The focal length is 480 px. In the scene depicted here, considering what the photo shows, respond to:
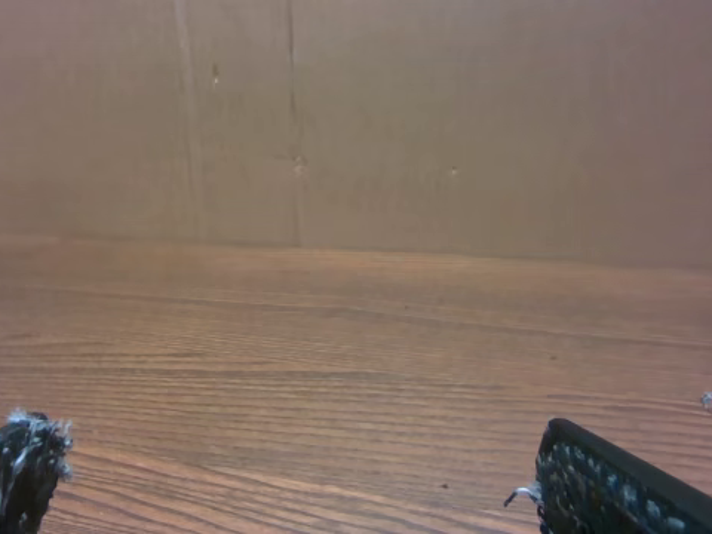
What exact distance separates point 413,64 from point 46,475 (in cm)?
55.0

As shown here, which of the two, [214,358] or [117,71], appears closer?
[214,358]

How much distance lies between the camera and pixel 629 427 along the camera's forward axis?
1.185 ft

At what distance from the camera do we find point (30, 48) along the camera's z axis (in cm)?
59.4

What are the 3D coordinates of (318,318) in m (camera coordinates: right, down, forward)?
(-0.040, 0.052, 0.492)

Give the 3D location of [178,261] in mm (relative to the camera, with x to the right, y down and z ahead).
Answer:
(-233, -7, 613)

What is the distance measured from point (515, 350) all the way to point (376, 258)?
0.230 meters

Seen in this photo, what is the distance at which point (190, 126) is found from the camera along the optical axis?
0.610 m

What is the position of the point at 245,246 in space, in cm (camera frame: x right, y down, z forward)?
(-15.5, -2.8, 66.0)

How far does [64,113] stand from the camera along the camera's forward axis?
2.048 feet

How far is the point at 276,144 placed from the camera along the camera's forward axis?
606 mm

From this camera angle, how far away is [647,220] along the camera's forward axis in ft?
1.924

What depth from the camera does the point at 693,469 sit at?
0.329 m

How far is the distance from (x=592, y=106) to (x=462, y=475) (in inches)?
16.75

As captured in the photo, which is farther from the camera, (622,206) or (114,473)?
(622,206)

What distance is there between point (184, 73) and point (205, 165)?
117mm

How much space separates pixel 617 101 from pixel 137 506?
58.4 centimetres

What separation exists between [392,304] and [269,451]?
0.227m

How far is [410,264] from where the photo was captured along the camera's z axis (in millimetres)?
604

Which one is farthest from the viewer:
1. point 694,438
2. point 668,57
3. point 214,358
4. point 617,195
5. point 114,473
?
point 617,195

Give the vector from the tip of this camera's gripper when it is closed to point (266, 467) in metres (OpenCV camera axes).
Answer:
(-0.050, 0.100, 0.223)

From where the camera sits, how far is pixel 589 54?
0.524 m

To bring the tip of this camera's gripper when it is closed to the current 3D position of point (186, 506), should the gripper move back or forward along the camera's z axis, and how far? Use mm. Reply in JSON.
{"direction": "forward", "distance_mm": 194}

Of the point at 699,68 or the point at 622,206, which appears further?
the point at 622,206

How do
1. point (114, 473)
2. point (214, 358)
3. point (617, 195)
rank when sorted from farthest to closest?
point (617, 195), point (214, 358), point (114, 473)

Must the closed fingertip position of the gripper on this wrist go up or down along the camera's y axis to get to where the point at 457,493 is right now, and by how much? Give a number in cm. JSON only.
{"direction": "down", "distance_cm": 10.6}

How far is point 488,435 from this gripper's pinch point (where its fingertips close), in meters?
0.289
